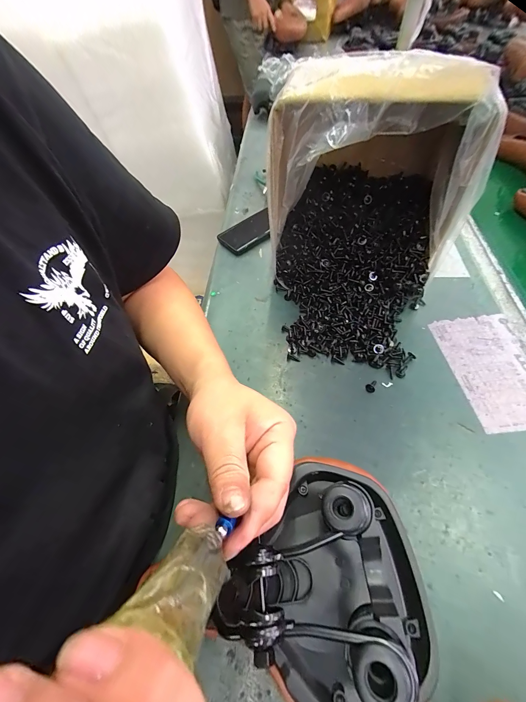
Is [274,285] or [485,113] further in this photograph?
[274,285]

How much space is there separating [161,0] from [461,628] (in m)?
1.730

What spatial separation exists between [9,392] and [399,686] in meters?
0.276

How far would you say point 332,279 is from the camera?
482 mm

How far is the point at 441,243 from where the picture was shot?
0.421 meters

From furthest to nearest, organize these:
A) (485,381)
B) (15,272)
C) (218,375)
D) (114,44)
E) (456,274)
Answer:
1. (114,44)
2. (456,274)
3. (485,381)
4. (218,375)
5. (15,272)

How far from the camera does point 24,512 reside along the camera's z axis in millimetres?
166

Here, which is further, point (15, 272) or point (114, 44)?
point (114, 44)

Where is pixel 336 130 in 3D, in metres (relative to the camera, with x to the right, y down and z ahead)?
(0.083, -0.247, 0.314)

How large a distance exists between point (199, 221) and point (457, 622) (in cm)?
111.1

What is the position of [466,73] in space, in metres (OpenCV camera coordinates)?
(0.206, -0.281, 0.282)

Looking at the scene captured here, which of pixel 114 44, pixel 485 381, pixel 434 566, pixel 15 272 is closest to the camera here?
pixel 15 272

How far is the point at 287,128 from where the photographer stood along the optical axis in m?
0.345

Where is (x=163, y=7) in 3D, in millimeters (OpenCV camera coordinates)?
(-351, -1212, 987)

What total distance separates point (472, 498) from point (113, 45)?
1.104m

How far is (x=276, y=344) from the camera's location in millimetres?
448

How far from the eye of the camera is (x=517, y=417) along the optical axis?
1.165ft

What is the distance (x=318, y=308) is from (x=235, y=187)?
0.492 metres

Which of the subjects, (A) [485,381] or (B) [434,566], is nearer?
(B) [434,566]

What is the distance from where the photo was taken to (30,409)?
165 mm

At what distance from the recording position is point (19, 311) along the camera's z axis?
0.158 metres

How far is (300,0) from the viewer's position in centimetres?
139.6

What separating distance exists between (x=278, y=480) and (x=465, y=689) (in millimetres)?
262
